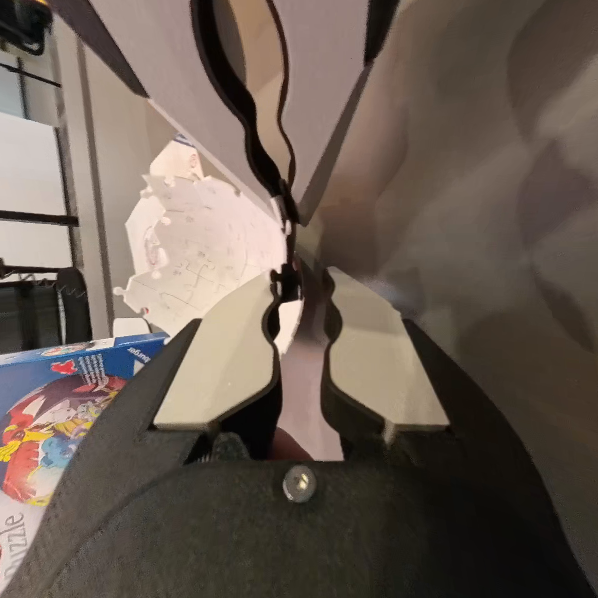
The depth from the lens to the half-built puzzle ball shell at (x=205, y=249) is 7 in.
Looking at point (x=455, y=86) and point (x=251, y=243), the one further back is point (x=251, y=243).
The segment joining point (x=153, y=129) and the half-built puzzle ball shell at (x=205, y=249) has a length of 8 in.
